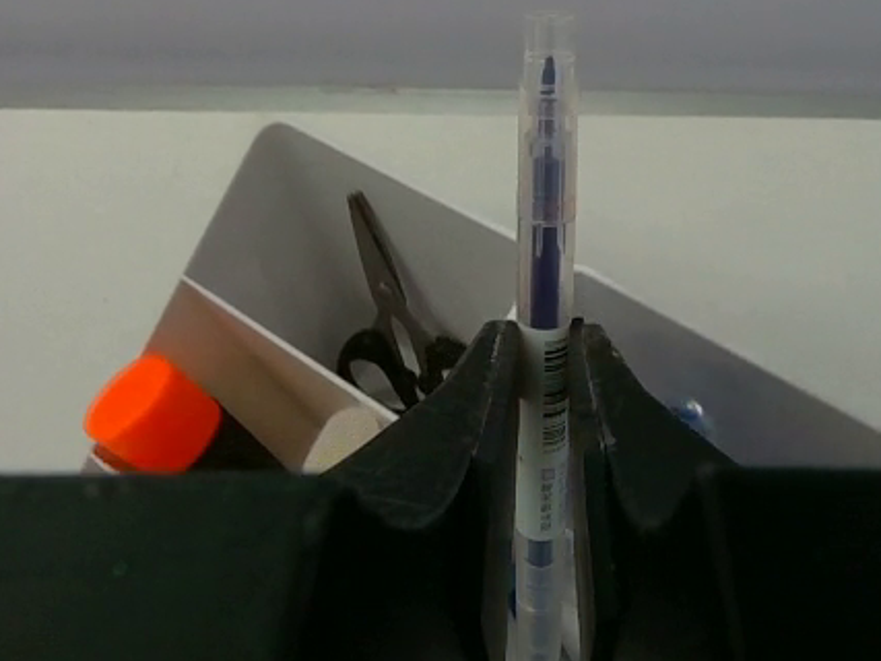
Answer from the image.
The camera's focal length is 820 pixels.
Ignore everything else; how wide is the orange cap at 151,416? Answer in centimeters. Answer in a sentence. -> The real width of the orange cap at 151,416 is roughly 3.3 cm.
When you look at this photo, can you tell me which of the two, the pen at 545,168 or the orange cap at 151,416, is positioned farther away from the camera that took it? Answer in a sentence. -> Between the pen at 545,168 and the orange cap at 151,416, the greater distance from the camera belongs to the orange cap.
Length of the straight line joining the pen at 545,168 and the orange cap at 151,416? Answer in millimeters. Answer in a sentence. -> The actual distance between the pen at 545,168 and the orange cap at 151,416 is close to 143 mm.
